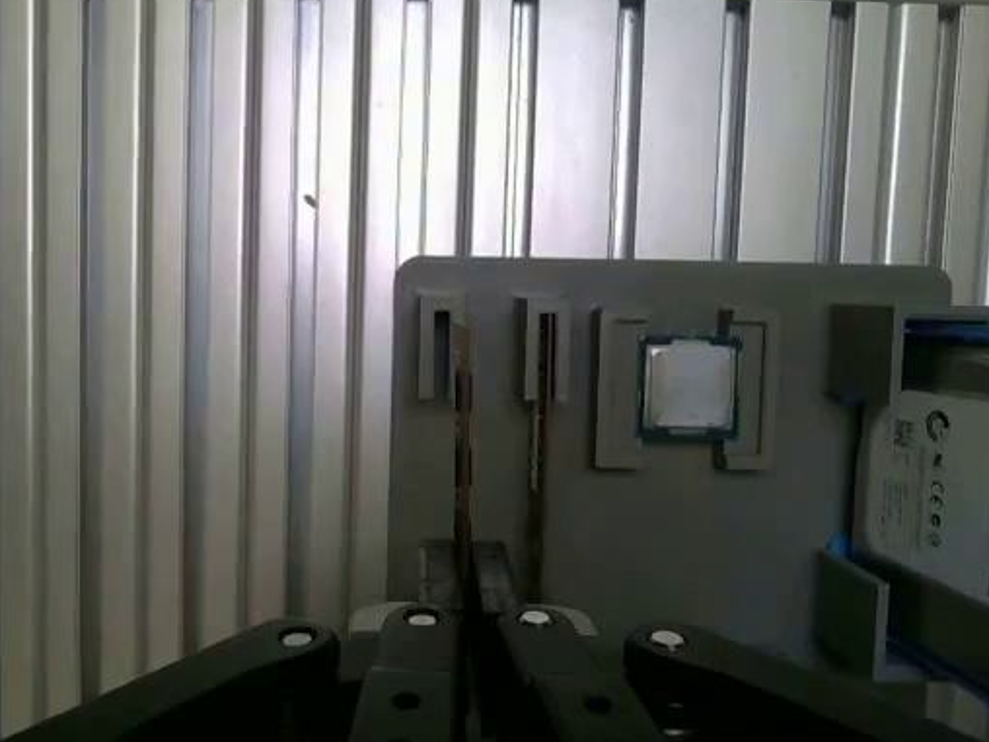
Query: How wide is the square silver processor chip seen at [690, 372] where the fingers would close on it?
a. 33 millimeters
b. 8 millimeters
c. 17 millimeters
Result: a
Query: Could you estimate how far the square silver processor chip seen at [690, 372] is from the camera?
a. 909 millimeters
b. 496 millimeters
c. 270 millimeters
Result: c
